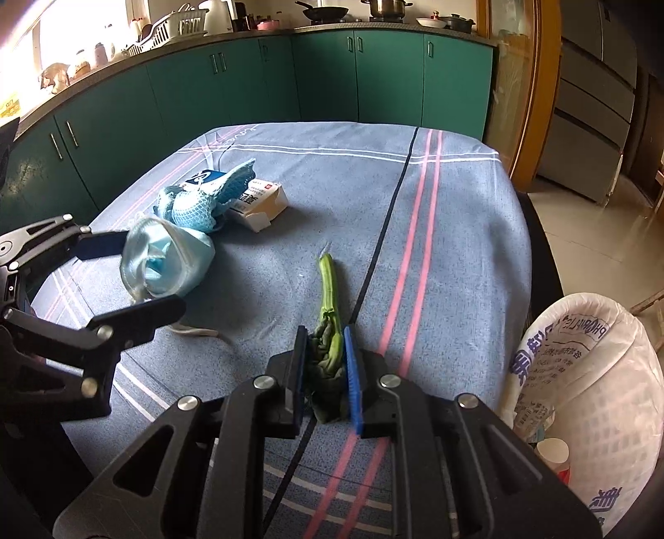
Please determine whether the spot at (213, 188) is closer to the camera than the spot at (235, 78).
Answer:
yep
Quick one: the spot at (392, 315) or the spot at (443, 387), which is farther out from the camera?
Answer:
the spot at (392, 315)
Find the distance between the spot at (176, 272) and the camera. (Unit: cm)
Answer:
13.4 cm
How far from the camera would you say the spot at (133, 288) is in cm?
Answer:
12.5 cm
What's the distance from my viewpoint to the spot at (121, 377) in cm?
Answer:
12.0 cm
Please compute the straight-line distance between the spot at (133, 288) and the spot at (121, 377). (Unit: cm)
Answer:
6.6 cm
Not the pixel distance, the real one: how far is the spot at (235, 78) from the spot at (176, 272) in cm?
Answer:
124.3 cm
